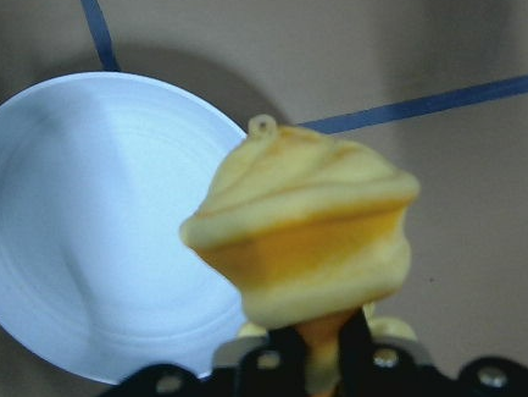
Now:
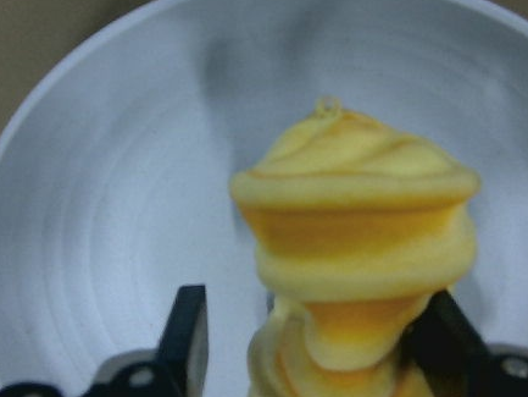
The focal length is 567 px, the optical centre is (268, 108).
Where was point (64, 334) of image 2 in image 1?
[10, 260]
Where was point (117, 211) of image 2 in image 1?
[30, 192]
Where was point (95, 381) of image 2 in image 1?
on the gripper
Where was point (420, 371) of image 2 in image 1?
moved
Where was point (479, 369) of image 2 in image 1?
on the gripper
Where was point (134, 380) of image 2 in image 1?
on the gripper
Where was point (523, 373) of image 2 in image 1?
on the gripper
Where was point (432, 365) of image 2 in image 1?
on the gripper
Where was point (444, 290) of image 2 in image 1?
on the gripper
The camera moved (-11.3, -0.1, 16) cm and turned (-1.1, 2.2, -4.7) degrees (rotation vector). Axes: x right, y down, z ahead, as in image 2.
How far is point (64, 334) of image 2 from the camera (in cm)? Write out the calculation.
In image 1: (10, 260)
Lens distortion: small
Without the rotation = (10, 260) rotated by (1.1, -2.2, 4.7) degrees = (-27, 228)
Shift in y = 228 - 334 = -106 px
Pixels from centre = 228 - 108 = 120 px
Depth = (focal length * move down - pixels from centre * move ahead) / shift = (567 * (-0.1) - 120 * 16) / (-106) = (-56.7 - 1920) / (-106) = -1976.7 / (-106) = 18.6 cm
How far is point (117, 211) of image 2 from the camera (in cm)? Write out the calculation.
In image 1: (30, 192)
Lens distortion: small
Without the rotation = (30, 192) rotated by (1.1, -2.2, 4.7) degrees = (-1, 161)
Shift in x = -1 - 117 = -118 px
Pixels from centre = -1 - 268 = -269 px
Depth = (focal length * move right - pixels from centre * move ahead) / shift = (567 * (-11.3) - (-269) * 16) / (-118) = (-6407.1 - (-4304)) / (-118) = -2103.1 / (-118) = 17.8 cm
